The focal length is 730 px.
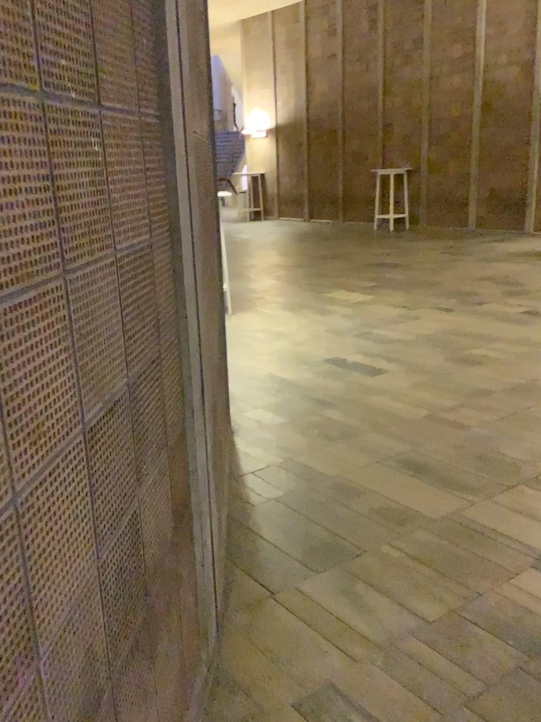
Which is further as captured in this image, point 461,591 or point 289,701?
point 461,591

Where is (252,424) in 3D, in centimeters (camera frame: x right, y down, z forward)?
(-10, 36, 413)

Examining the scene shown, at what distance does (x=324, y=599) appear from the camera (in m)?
2.51

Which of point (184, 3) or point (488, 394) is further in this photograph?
point (488, 394)

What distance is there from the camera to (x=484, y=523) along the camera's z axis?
299 centimetres

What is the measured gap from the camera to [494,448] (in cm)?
375

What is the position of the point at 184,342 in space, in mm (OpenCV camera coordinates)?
(-222, -47, 1867)

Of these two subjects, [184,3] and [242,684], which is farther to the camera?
[242,684]

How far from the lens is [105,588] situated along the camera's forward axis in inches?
50.4

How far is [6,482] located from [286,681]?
4.89 ft

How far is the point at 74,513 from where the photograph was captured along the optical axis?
114cm

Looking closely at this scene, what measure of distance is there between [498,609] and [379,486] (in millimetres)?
1018

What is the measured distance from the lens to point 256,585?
8.53 ft

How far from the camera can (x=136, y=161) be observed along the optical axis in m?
1.47

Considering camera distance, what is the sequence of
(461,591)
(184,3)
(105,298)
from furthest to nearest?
(461,591) → (184,3) → (105,298)

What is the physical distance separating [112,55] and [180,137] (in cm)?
43

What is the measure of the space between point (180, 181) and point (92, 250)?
1.91 feet

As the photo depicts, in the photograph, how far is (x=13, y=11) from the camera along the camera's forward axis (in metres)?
0.96

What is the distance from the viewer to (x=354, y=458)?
3675 millimetres

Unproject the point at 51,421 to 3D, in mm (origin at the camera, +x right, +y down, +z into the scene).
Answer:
(-322, 88, 1059)

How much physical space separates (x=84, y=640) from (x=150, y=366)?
1.97ft

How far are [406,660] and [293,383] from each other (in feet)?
8.97

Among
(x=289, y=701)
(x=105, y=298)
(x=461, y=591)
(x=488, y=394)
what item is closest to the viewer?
(x=105, y=298)
